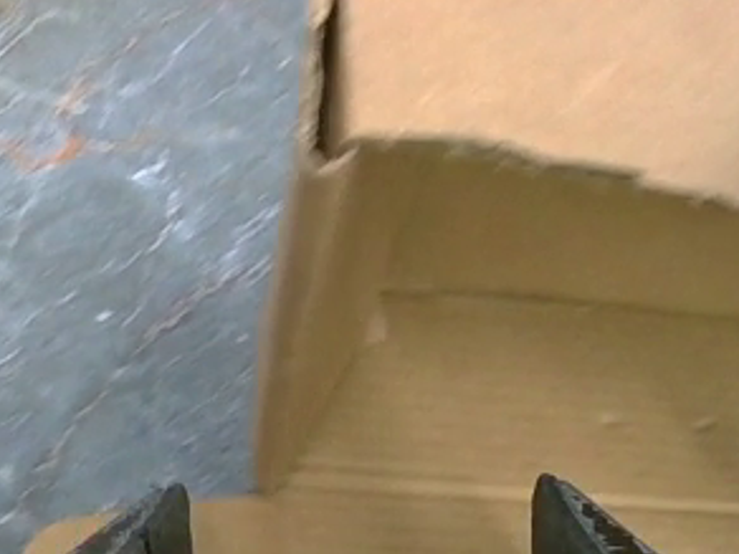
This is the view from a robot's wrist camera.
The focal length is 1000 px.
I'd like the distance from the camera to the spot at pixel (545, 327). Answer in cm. 22.6
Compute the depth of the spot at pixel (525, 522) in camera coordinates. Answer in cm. 19.8
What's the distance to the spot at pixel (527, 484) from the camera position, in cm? 20.3
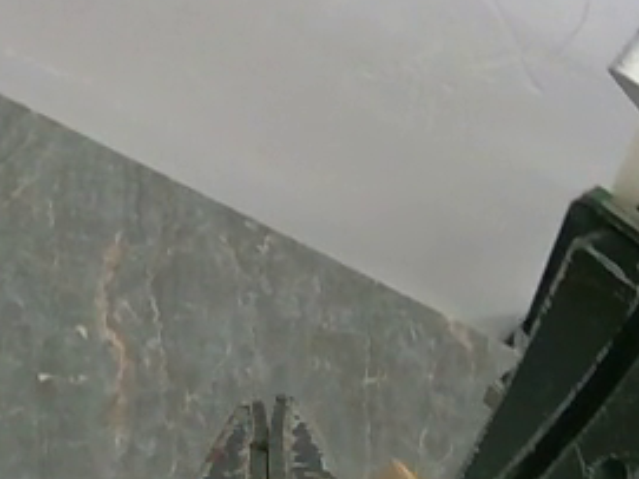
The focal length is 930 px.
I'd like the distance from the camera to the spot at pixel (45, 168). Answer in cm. 69.6
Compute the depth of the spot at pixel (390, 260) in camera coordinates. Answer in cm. 80.6
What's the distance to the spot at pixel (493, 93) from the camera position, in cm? 70.0
